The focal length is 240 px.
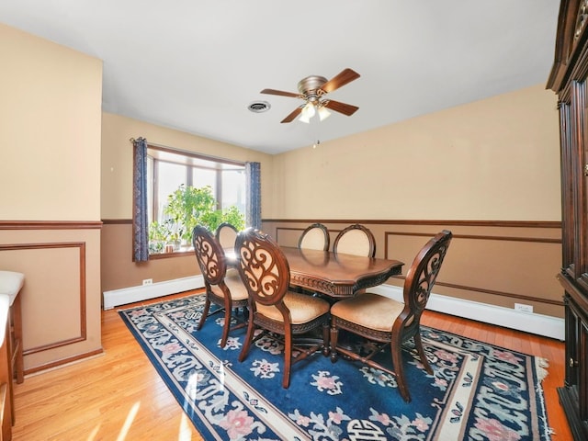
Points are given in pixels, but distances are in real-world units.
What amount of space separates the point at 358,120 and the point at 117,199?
323 centimetres

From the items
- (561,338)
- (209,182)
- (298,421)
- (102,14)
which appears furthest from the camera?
(209,182)

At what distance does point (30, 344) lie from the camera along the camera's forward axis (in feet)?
5.42

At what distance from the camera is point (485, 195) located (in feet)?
8.42

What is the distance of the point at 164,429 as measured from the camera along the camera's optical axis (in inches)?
48.0

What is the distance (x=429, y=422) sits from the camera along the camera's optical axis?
1.25 metres

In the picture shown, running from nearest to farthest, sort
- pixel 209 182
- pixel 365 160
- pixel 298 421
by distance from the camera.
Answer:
1. pixel 298 421
2. pixel 365 160
3. pixel 209 182

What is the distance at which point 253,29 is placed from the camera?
1616 mm

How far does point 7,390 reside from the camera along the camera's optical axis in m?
1.16

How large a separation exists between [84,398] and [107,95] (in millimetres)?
2668

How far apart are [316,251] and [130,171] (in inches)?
100

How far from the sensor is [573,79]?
114 cm

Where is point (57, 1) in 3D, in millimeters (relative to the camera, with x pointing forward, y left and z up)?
(1405, 1386, 1284)

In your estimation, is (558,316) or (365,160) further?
(365,160)

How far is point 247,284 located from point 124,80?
7.26 ft

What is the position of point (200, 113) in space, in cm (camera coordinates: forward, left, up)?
(291, 113, 130)

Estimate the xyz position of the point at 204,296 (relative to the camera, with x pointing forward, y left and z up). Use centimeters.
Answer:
(329, 123, -104)

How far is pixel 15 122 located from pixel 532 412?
360 cm

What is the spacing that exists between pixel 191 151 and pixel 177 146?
20 cm

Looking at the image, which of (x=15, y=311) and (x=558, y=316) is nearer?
(x=15, y=311)

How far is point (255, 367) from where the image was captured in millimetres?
1712

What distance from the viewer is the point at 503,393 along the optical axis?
4.81 ft

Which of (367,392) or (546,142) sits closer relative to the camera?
(367,392)
